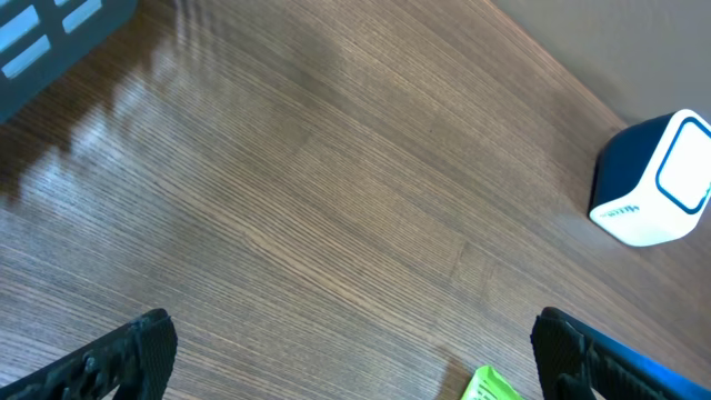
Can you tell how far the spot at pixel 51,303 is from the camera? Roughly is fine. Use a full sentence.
The spot at pixel 51,303 appears at a camera distance of 197 millimeters.

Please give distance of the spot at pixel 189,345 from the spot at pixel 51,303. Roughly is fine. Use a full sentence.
From the spot at pixel 189,345 to the spot at pixel 51,303 it is 76 millimeters.

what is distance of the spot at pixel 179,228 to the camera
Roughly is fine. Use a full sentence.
The estimated depth of the spot at pixel 179,228 from the camera is 232 millimeters.

